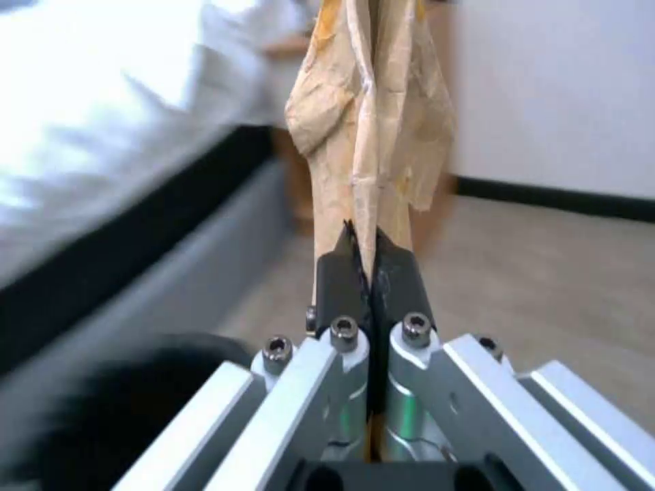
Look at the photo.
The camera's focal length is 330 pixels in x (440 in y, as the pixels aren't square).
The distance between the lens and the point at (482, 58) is 33.6 inches.
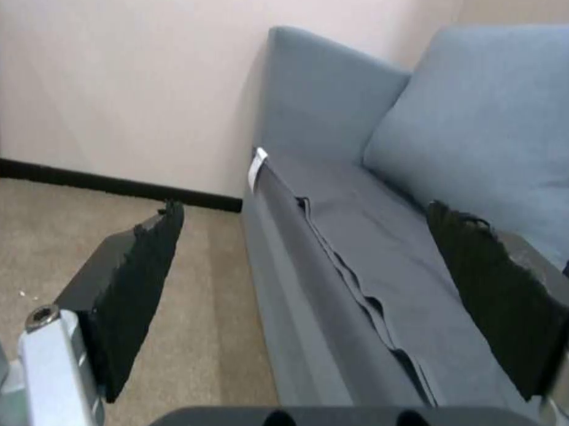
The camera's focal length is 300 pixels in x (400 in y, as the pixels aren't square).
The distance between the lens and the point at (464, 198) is 27.8 inches.
